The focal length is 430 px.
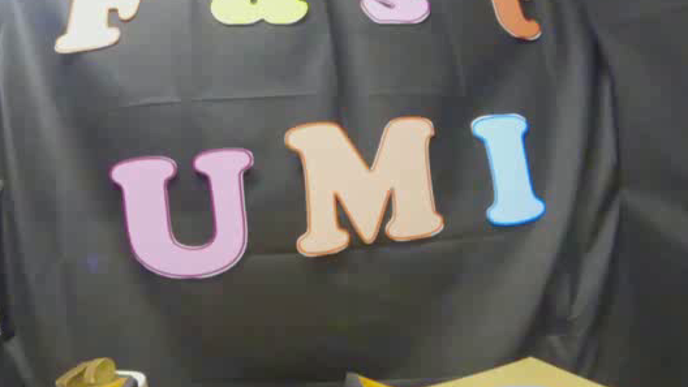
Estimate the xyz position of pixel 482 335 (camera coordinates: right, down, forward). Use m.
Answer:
(0.342, 0.372, 0.927)

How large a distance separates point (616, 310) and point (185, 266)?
3.568 ft

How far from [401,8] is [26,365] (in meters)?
1.33

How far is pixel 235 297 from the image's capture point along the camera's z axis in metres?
0.82

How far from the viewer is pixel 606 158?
99.9 cm

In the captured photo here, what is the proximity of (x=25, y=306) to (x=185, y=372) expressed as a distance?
0.39m

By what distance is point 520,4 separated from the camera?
1.08 meters

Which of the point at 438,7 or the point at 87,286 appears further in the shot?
the point at 438,7

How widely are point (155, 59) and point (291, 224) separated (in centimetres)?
51.2

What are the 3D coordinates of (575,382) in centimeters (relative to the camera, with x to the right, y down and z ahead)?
(51.4, 43.1, 72.2)

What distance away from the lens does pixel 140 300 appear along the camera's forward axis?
77.4 centimetres

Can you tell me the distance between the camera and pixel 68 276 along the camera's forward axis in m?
0.73

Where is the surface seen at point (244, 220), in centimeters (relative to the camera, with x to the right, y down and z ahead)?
(-19.9, 6.3, 84.2)

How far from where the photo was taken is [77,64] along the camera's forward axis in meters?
0.78

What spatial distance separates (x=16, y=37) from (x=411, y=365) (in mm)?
1288

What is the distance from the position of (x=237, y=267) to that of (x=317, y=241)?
17.3 cm

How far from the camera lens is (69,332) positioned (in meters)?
0.72

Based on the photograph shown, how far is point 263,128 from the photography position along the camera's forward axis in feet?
2.86

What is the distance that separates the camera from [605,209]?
99.9 centimetres

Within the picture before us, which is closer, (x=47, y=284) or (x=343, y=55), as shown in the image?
(x=47, y=284)

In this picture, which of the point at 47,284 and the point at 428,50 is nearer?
the point at 47,284
